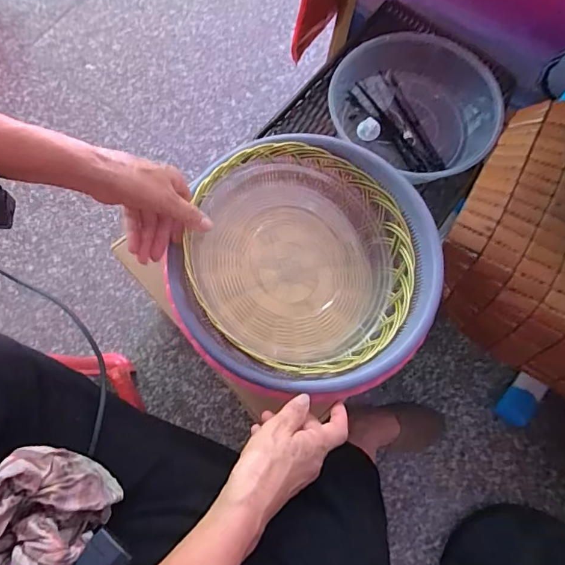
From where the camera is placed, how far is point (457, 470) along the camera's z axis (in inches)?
32.99

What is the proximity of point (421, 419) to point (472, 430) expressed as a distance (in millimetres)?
187

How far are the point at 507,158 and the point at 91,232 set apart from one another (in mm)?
752

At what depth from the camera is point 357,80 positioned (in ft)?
2.269

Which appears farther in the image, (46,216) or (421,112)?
(46,216)

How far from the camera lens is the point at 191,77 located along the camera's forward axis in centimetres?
102.1

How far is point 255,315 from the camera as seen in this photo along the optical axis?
1.675 feet

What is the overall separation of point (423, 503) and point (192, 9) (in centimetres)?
117.3

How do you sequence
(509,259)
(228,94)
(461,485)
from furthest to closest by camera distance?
(228,94)
(461,485)
(509,259)

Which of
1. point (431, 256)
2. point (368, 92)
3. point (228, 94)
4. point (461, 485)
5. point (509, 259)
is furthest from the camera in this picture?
point (228, 94)

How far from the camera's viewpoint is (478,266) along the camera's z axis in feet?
1.845

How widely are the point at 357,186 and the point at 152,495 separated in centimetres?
39.6

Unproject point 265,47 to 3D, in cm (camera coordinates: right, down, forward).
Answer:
(-4.7, -55.0, 105.2)

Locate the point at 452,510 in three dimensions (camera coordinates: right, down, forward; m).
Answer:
(0.292, 0.402, 0.819)

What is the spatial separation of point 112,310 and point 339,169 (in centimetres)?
55.4

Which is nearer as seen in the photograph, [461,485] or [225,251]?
[225,251]

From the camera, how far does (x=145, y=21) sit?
1039 mm

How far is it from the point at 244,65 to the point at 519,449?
976 millimetres

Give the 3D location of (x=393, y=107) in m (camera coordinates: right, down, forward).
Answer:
(0.157, -0.257, 0.679)

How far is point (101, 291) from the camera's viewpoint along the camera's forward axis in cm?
87.0

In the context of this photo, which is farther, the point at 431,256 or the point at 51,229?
the point at 51,229

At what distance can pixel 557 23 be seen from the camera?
0.706 meters

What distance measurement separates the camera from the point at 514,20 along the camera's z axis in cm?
73.2
